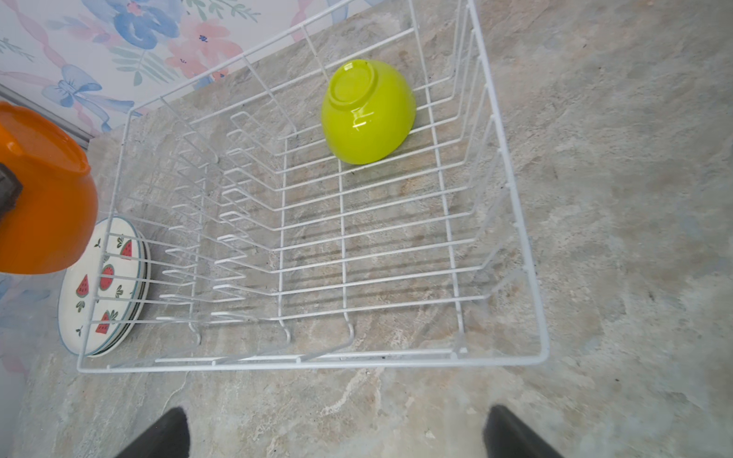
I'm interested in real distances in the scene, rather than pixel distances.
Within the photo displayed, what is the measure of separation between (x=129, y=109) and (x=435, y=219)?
70.2cm

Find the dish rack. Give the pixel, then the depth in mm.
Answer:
[310, 364], 219 mm

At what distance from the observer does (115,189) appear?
0.38 meters

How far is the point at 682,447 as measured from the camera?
23.1 cm

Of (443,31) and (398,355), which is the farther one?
(443,31)

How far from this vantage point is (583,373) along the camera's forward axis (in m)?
0.26

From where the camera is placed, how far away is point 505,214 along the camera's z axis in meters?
0.32

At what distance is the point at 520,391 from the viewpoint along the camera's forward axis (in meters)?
0.27

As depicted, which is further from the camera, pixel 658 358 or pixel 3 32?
pixel 3 32

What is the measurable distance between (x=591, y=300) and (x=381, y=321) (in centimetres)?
18.2

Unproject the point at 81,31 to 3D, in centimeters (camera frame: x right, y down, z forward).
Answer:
(-47.4, -30.8, 49.3)

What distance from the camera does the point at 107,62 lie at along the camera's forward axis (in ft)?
1.79

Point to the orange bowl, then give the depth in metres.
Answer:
(50, 210), 0.174 metres

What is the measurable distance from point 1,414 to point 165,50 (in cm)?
70.2

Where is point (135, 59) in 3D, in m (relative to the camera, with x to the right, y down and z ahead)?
(-0.419, -0.286, 0.543)

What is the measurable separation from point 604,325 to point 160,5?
2.208 ft

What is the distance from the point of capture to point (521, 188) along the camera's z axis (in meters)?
0.33

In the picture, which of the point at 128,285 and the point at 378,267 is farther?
the point at 128,285

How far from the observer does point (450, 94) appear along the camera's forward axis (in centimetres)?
38.7
